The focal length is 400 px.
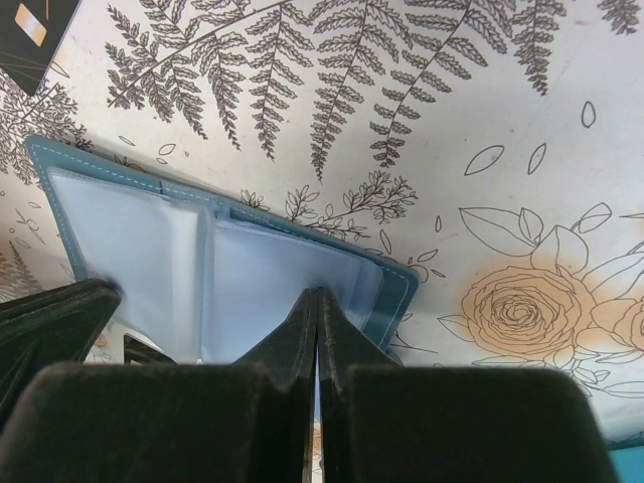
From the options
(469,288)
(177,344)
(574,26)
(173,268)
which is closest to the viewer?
(574,26)

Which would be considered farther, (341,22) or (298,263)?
(298,263)

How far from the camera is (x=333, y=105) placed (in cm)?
11.6

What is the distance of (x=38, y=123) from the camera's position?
0.523 ft

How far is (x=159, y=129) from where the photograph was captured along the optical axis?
141 millimetres

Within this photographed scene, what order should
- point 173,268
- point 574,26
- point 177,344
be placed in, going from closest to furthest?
point 574,26 → point 173,268 → point 177,344

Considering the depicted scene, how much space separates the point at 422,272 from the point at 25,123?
6.71 inches

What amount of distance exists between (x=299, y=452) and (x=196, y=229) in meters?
0.11

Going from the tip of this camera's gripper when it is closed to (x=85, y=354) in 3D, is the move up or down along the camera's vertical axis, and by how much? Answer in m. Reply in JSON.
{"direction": "down", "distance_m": 0.033}

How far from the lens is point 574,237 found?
0.11m

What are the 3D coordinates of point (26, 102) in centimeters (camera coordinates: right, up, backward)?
(-11.8, 5.7, -15.5)

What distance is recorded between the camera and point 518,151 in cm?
10.7

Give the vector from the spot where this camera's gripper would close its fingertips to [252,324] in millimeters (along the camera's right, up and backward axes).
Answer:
(-30, -15, -27)

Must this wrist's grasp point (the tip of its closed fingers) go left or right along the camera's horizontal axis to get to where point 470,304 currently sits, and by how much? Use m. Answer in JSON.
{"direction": "right", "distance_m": 0.054}

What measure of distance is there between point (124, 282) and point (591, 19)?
0.20 m

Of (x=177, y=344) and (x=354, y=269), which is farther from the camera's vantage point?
(x=177, y=344)

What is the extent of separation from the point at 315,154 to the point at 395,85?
3.3 cm

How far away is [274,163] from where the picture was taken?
13.4cm

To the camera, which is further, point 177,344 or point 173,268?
point 177,344

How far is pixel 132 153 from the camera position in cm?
15.2

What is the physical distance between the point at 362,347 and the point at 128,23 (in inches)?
4.80

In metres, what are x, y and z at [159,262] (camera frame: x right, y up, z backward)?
(-0.072, -0.007, -0.174)

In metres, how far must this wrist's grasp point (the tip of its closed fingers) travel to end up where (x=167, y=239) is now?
0.07

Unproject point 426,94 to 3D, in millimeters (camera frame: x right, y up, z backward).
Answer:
(28, 41, -107)

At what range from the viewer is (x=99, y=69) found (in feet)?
0.45

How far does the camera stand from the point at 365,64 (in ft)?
0.35

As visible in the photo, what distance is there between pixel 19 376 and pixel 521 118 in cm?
21.2
